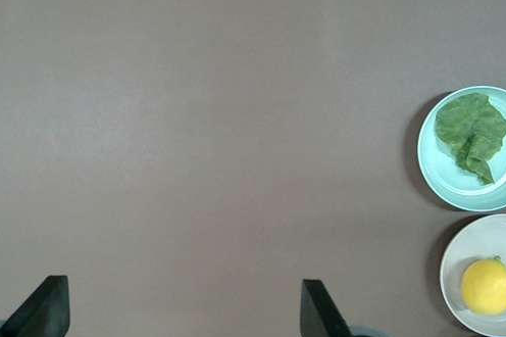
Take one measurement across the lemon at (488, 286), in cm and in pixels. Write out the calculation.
Physical size ~ 8.1 cm
Opposite edges: (488, 258), (488, 314)
Size in pixels = 314 - 258 = 56 px
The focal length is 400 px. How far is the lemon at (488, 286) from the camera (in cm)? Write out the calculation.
Distance from the camera = focal length * physical size / size in pixels = 400 * 8.1 / 56 = 57.9 cm
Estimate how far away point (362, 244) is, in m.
0.652
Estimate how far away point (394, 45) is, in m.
0.645
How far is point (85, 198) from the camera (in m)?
0.665
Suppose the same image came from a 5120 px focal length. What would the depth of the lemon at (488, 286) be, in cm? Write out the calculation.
Distance from the camera = focal length * physical size / size in pixels = 5120 * 8.1 / 56 = 740.6 cm
